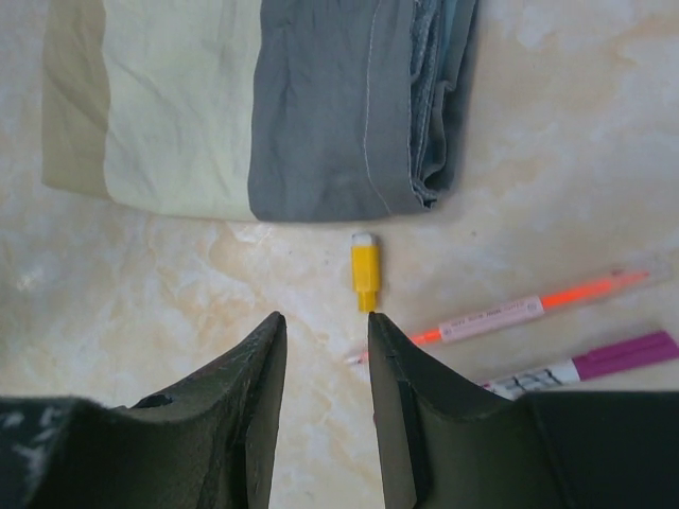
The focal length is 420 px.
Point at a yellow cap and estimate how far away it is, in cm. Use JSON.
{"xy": [364, 271], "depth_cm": 21.5}
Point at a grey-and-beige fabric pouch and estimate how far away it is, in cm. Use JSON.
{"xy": [265, 106], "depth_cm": 22.0}
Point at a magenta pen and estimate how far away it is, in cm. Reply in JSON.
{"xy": [620, 353], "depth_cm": 17.6}
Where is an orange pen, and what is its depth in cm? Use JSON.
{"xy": [499, 314], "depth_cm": 19.7}
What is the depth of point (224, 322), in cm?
25.8
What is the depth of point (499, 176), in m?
0.20
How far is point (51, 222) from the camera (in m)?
0.31
